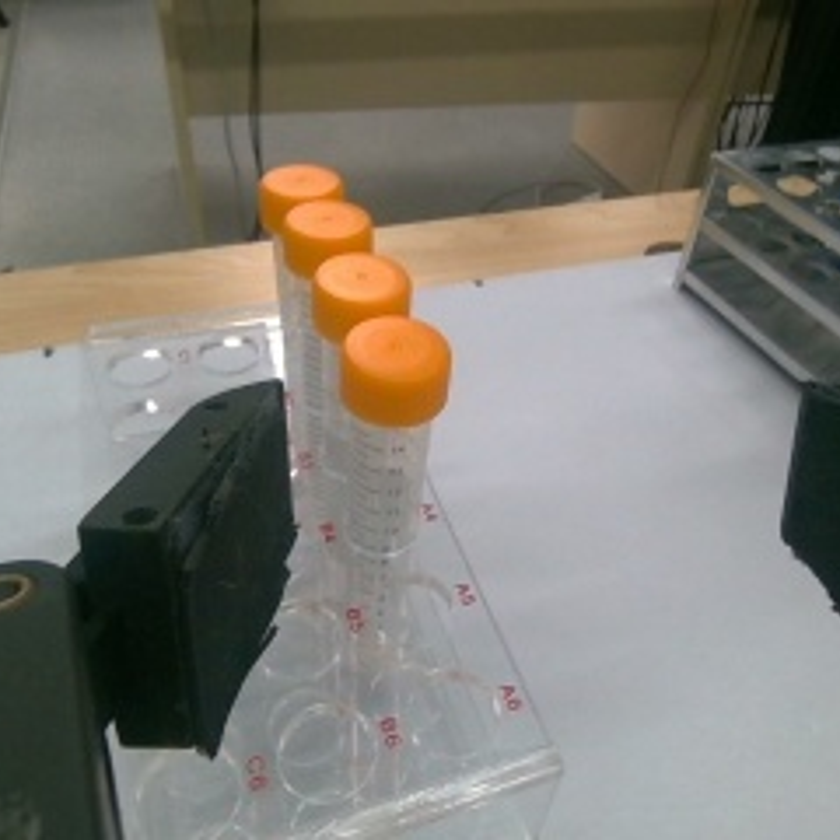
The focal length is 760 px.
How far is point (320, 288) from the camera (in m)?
0.15
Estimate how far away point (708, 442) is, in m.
0.31
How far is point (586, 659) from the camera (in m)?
0.23
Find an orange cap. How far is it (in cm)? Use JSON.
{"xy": [397, 351], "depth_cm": 13.9}
